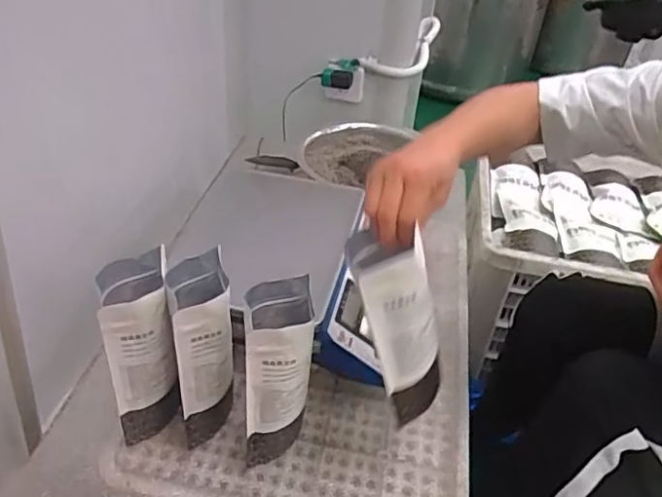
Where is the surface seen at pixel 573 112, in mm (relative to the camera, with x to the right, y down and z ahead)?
(269, -151, 673)

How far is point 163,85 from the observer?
947 millimetres

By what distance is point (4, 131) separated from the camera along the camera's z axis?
1.11m

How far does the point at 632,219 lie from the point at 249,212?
0.72 meters

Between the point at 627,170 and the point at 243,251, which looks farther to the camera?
the point at 627,170

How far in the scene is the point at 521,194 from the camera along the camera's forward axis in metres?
1.16

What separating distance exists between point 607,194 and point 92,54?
96.2cm

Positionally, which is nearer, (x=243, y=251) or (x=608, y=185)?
(x=243, y=251)

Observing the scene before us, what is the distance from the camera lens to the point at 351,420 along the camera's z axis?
2.367 ft

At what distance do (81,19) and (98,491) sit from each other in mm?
579

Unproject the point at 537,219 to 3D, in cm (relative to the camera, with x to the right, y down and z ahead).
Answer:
(37.1, -5.1, 108.6)

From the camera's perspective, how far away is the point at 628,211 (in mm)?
1158

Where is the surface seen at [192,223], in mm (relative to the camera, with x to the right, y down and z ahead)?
(-230, -41, 978)

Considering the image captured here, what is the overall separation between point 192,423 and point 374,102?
3.061 feet

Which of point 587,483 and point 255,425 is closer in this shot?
point 255,425

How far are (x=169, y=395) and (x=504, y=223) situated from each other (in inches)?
27.64

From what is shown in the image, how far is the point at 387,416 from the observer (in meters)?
0.73

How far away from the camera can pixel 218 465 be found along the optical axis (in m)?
0.67

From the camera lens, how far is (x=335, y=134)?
3.508ft

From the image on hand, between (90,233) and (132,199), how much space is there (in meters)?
0.14

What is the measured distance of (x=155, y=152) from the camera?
1139 mm

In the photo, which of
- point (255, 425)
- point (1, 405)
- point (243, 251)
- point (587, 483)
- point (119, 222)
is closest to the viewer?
point (255, 425)

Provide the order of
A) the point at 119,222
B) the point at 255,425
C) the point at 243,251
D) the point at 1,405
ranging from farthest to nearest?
the point at 119,222
the point at 243,251
the point at 1,405
the point at 255,425
